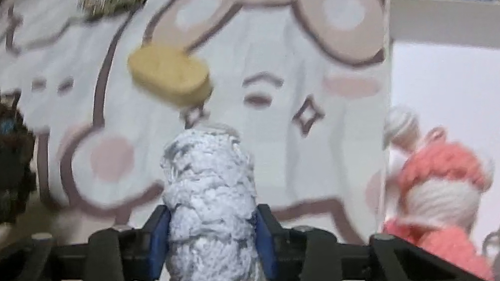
Suppose a half-photo thumbnail must include the wooden oval block at (x=170, y=75). Which half, right or left, should it show?
Answer:
Left
Suppose the wooden oval block at (x=170, y=75) and a cup placed at the exact middle of the image trade positions. Which way does the cup travel, right or left?
Answer:
Left
If the pink crochet doll were put where the wooden oval block at (x=170, y=75) is and the wooden oval block at (x=170, y=75) where the pink crochet doll is, would the wooden oval block at (x=170, y=75) be moving away from the camera?
Answer:
No
Suppose a cable pulls the pink crochet doll and the wooden oval block at (x=170, y=75) toward the lens at the same speed. Does the pink crochet doll arrive first?
Answer:
Yes
